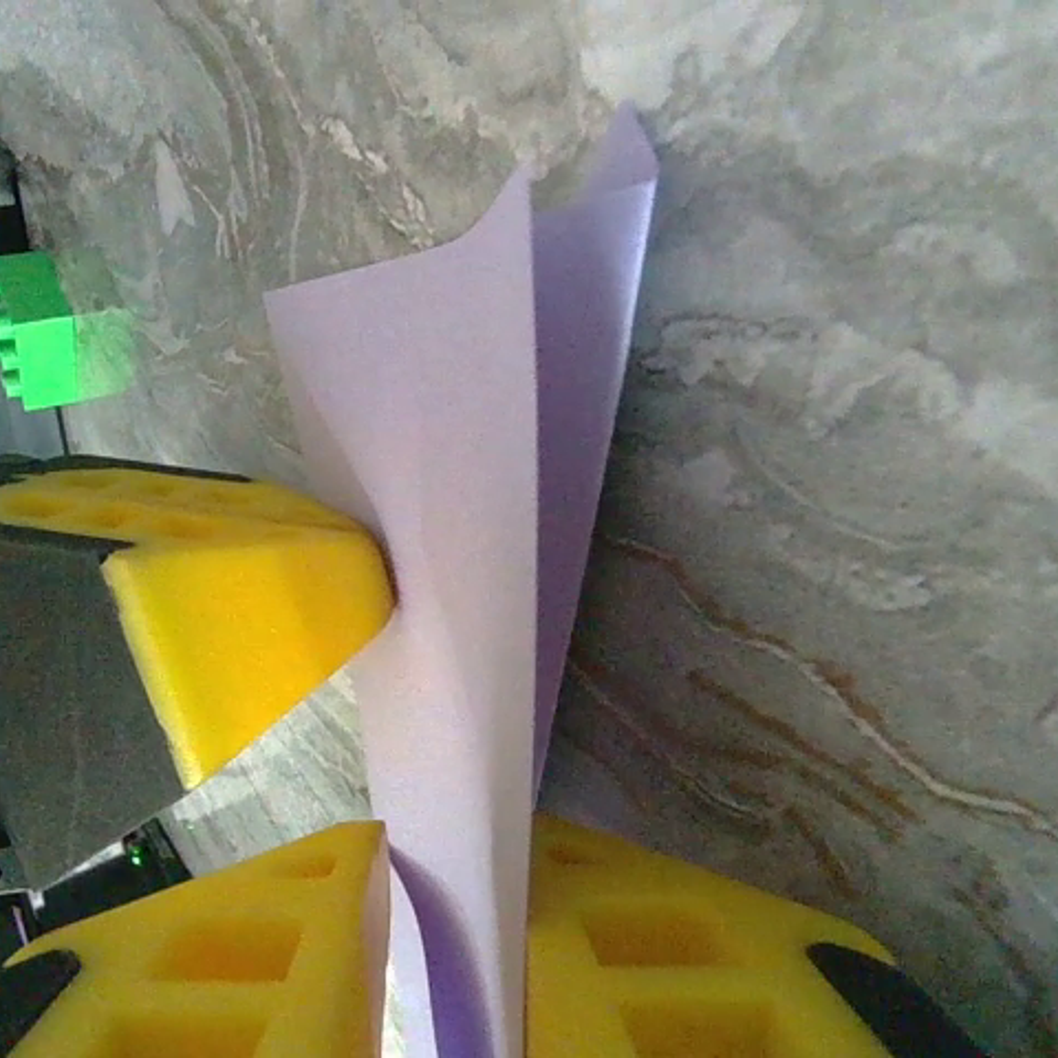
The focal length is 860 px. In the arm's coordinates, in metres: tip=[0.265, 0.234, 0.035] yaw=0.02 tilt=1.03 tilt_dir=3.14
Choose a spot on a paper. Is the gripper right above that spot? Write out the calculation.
Paper: at (413, 373)
Where the gripper would land: (590, 785)
Offset right in the picture ~ -0.028 m
Offset up in the picture ~ 0.046 m
Picture right, in the arm's axes = (cos(yaw), sin(yaw)) = (cos(0.02), sin(0.02)) = (1.000, 0.020)
Picture up, in the arm's axes = (-sin(yaw), cos(yaw)) = (-0.020, 1.000)
Move = offset right * picture right + offset up * picture up = -0.028 * (1.000, 0.020) + 0.046 * (-0.020, 1.000) = (-0.029, 0.045) m
Target = tip + move = (0.265, 0.234) + (-0.029, 0.045) = (0.236, 0.279) m
Length of the move = sqrt((-0.029)**2 + 0.045**2) = 0.054 m
Lined up (within 0.02 m)? 0.054 >= 0.02, so no
